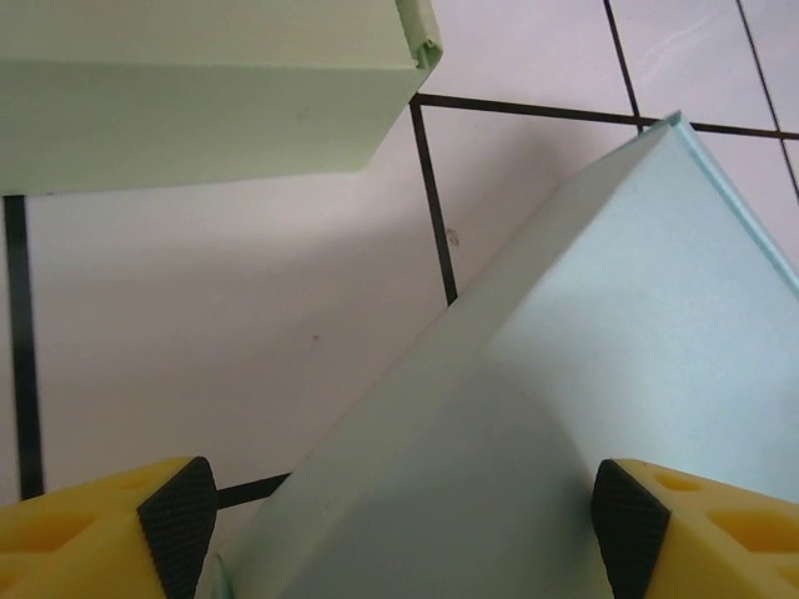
1. Along the approach vector, what's the offset from the TCP to the pale green box at (142,92)?
2.1 cm.
2. Please give the horizontal and the vertical move that line up the jaws with the pale green box at (142,92).
4.5 cm to the left and 6.7 cm up, roughly.
